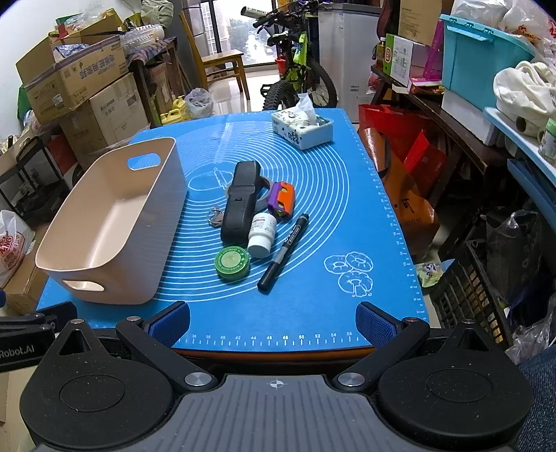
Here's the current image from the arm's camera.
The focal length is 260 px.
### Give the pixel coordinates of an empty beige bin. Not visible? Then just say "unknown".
column 115, row 223

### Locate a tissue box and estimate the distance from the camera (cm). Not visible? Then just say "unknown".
column 301, row 127, 52.7 cm

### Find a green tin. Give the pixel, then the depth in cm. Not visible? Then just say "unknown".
column 232, row 261, 36.0 cm

